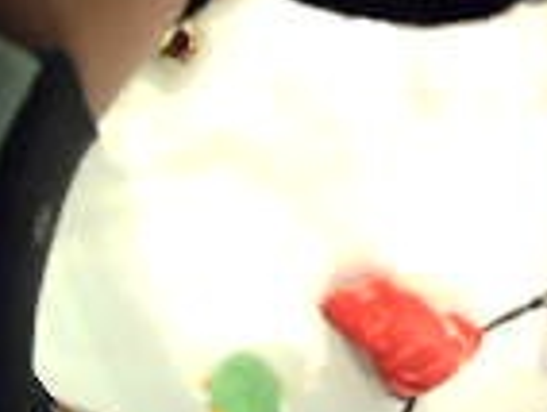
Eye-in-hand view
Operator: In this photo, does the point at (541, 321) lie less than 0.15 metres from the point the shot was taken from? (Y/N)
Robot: N
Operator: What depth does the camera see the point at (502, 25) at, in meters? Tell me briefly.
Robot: The point at (502, 25) sits about 0.223 metres away.
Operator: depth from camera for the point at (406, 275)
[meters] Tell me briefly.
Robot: Close to 0.259 metres.
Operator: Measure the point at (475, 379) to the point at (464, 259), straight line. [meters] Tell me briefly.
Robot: Best guess: 0.173 metres.
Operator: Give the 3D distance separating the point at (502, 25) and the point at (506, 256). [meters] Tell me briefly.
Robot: ~0.251 metres
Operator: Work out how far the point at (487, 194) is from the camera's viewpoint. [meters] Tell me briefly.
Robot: 0.253 metres from the camera.
